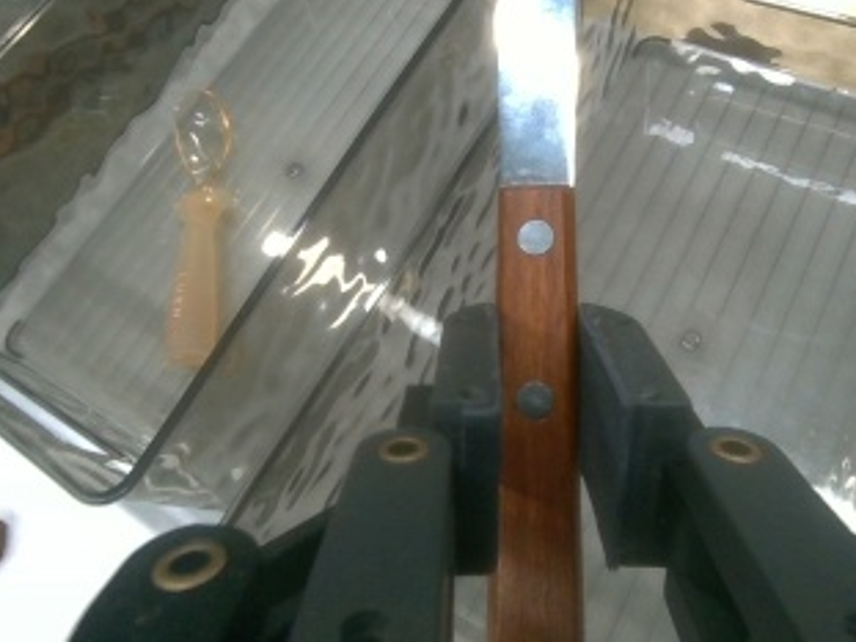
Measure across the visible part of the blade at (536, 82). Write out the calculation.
True size ≈ 1.1 cm
Opposite edges: (499, 82), (576, 82)
Size in the image = 576 − 499 = 77 px
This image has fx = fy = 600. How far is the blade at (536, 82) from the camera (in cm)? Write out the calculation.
Depth = focal length × true size ÷ size in the image = 600 × 1.1 ÷ 77 = 8.6 cm
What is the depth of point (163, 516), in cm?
22.1
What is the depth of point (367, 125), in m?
0.175
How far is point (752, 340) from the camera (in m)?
0.211
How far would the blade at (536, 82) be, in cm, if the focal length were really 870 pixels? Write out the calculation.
Depth = focal length × true size ÷ size in the image = 870 × 1.1 ÷ 77 = 12.4 cm
